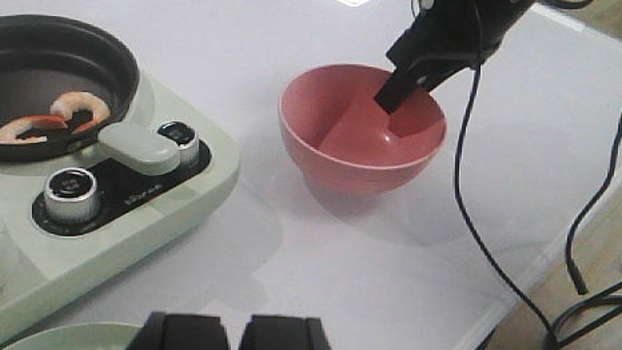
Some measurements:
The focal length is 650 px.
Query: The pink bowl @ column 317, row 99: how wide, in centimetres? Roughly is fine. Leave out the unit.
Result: 13
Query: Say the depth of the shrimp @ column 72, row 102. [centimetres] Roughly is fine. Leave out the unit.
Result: 49
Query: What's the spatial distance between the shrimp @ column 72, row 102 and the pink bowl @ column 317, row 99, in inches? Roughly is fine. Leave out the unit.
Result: 9
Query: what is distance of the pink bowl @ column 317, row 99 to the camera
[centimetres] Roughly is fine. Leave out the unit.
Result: 58
